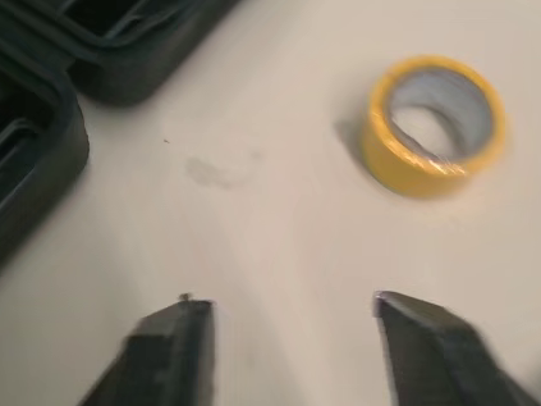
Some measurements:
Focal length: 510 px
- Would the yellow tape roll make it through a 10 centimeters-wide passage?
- yes
